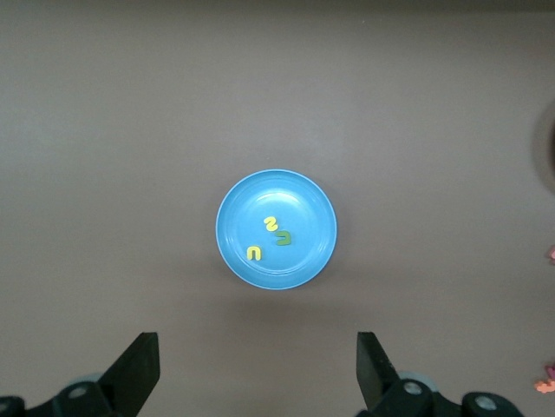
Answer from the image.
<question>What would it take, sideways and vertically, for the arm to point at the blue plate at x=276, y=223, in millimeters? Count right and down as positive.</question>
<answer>3, -8</answer>
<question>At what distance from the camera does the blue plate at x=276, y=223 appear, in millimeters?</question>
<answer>565</answer>
